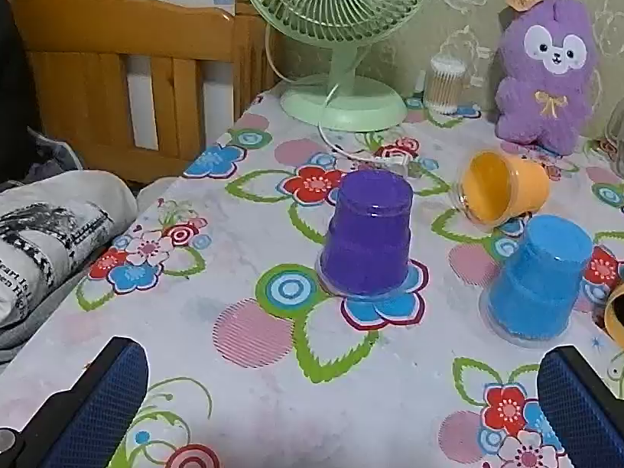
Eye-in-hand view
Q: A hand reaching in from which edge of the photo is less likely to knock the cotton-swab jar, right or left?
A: left
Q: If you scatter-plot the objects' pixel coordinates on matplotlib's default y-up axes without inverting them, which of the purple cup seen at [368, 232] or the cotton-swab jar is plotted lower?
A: the cotton-swab jar
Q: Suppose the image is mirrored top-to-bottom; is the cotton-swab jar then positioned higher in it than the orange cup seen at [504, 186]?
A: no
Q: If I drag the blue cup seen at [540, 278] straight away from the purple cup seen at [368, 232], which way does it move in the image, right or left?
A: right
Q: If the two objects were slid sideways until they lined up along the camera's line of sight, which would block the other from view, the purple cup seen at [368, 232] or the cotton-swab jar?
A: the purple cup
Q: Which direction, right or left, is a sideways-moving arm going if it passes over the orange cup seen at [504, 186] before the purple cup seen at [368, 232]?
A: left
